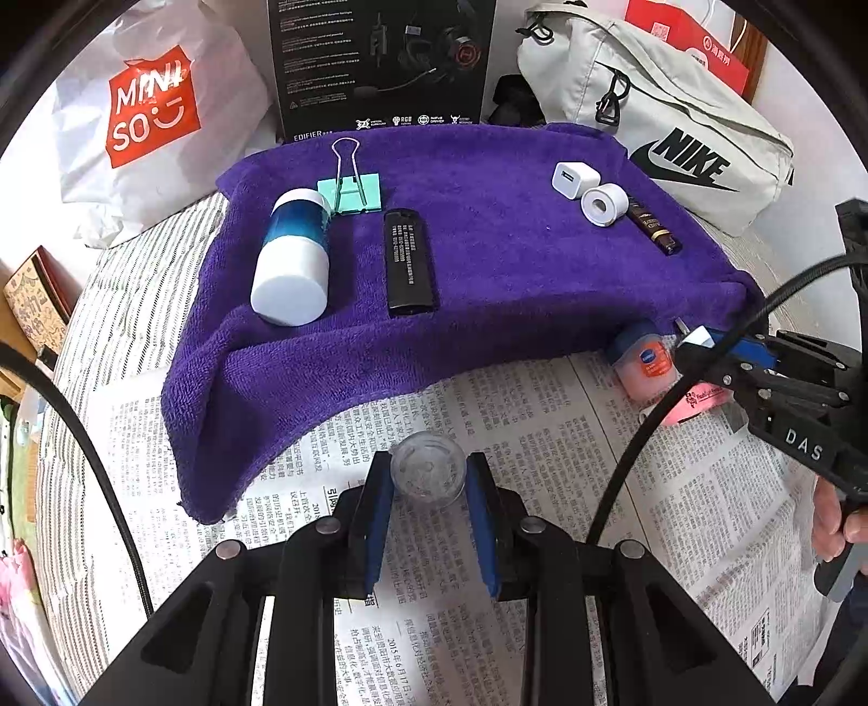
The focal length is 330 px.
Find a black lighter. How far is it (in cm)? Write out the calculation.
Pixel: (408, 261)
Edge pixels: (385, 264), (431, 259)
Size in the image = √((431 − 385)² + (264 − 259)²) = 46 px
Physical size ≈ 2.3 cm
Depth = focal length × physical size ÷ size in the image = 330 × 2.3 ÷ 46 = 16.5 cm
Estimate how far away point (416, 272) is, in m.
0.155
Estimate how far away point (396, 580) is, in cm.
10.4
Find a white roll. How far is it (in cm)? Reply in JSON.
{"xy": [604, 204], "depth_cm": 19.7}
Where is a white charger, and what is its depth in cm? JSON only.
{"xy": [574, 180], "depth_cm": 21.0}
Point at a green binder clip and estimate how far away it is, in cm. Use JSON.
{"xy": [348, 188], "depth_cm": 18.8}
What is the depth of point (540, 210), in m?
0.209
